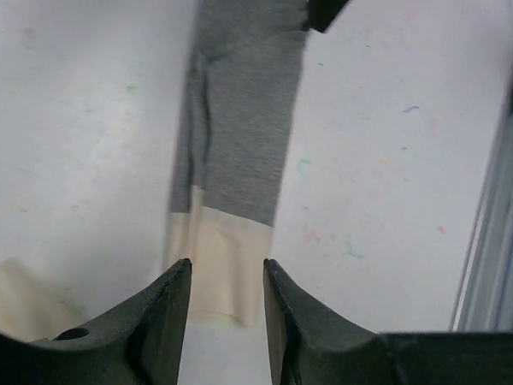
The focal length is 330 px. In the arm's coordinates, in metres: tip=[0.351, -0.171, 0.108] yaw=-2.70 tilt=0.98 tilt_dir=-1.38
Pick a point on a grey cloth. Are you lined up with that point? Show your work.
Grey cloth: at (245, 59)
Where the gripper would land if it went straight down: (186, 253)
Gap right in the image ≈ 0.045 m
Gap up in the image ≈ 0.154 m
Image right, in the arm's axes = (cos(yaw), sin(yaw)) = (cos(-2.70), sin(-2.70)) = (-0.904, -0.427)
Image up, in the arm's axes = (-sin(yaw), cos(yaw)) = (0.427, -0.904)
Move = gap right · image right + gap up · image up = 0.045 · (-0.904, -0.427) + 0.154 · (0.427, -0.904) = (0.025, -0.158) m
Goal = tip + move = (0.351, -0.171) + (0.025, -0.158) = (0.376, -0.329) m
Distance to move = √(0.025² + (-0.158)²) = 0.160 m
Lined up (within 0.02 m)? 0.160 ≥ 0.02, so no
